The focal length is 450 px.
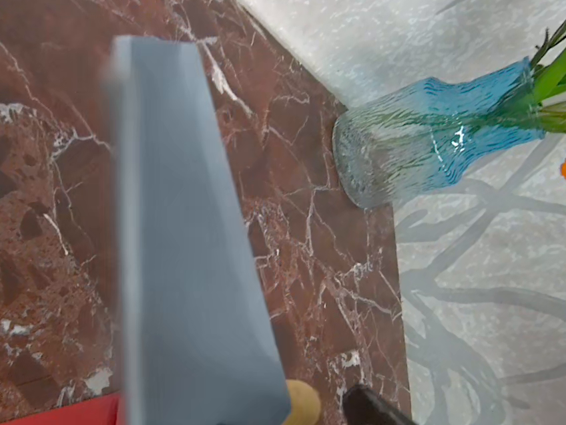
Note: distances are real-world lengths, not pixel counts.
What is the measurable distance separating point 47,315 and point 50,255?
3.4 centimetres

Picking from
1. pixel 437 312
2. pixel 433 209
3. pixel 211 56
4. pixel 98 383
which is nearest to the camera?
pixel 98 383

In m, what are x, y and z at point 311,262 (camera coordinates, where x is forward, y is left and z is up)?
(0.536, -0.027, -0.055)

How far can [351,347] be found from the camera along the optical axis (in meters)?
0.58

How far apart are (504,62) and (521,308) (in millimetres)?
322

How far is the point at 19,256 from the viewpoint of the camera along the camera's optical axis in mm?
225

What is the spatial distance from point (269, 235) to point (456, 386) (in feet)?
1.53

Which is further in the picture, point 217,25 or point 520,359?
point 520,359

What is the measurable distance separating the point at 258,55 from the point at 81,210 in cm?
31.2

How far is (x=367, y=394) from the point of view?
18.6cm

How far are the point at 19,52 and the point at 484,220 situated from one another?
2.416 feet

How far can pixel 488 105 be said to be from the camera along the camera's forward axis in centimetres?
59.9

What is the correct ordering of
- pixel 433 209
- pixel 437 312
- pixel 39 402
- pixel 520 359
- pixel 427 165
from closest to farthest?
1. pixel 39 402
2. pixel 427 165
3. pixel 520 359
4. pixel 437 312
5. pixel 433 209

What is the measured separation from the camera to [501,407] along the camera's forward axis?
741mm

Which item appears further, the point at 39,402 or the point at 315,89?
the point at 315,89

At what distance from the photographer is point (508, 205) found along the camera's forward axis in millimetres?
821

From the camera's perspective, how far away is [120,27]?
13.58 inches

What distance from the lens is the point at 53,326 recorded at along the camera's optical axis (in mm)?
234

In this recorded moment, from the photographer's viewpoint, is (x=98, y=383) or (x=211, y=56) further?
(x=211, y=56)

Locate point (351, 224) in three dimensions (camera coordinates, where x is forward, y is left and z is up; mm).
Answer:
(654, -81, -19)

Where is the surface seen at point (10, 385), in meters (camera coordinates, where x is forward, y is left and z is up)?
(0.203, 0.142, -0.085)

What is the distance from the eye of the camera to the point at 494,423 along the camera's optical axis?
73.9cm

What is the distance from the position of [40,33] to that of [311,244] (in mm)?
356
